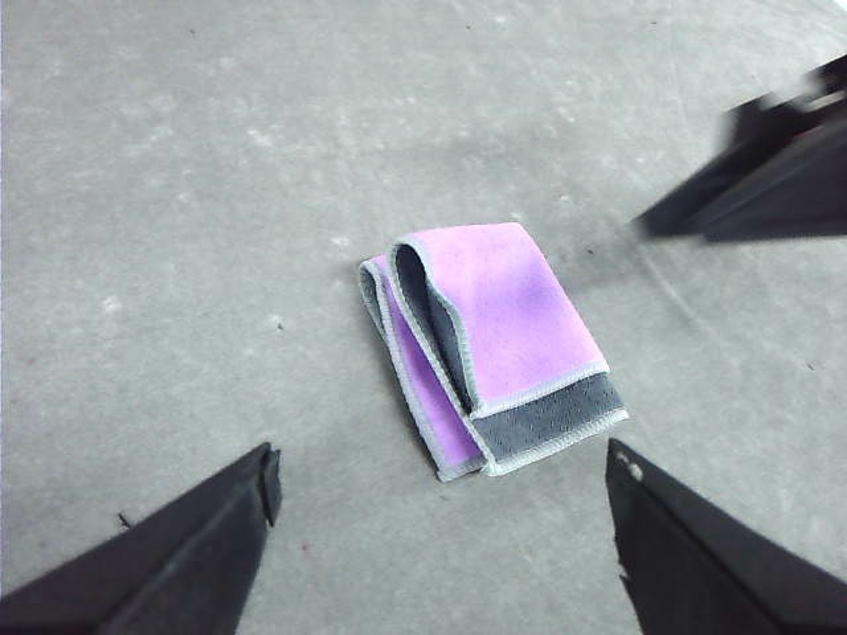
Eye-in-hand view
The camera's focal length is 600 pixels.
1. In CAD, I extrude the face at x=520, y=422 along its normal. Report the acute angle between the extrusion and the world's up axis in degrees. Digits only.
12
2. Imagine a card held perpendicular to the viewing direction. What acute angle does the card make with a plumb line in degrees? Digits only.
54
